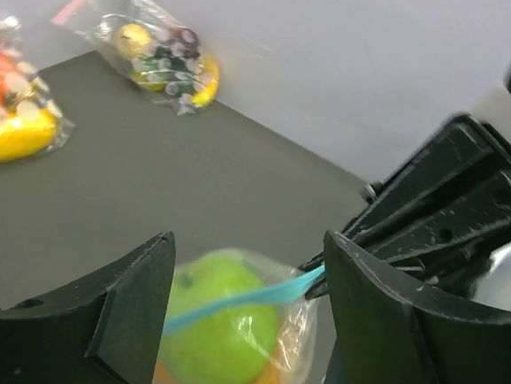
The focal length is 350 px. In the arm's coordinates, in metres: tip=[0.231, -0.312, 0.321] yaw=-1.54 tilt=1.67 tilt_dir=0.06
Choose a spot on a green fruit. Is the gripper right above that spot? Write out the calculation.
Green fruit: at (218, 354)
Spot straight below the gripper: (222, 302)
Error right in the image ≈ 0.003 m
Error up in the image ≈ -0.020 m
Image right, in the arm's axes = (cos(yaw), sin(yaw)) = (cos(-1.54), sin(-1.54)) = (0.031, -1.000)
Image up, in the arm's axes = (-sin(yaw), cos(yaw)) = (1.000, 0.031)
Move = error right × image right + error up × image up = 0.003 × (0.031, -1.000) + (-0.020) × (1.000, 0.031) = (-0.020, -0.004) m
New position = tip + move = (0.231, -0.312) + (-0.020, -0.004) = (0.211, -0.316) m
Distance to move = √((-0.020)² + (-0.004)²) = 0.02040 m
Lined up (within 0.02 m)? 0.02040 ≥ 0.02, so no
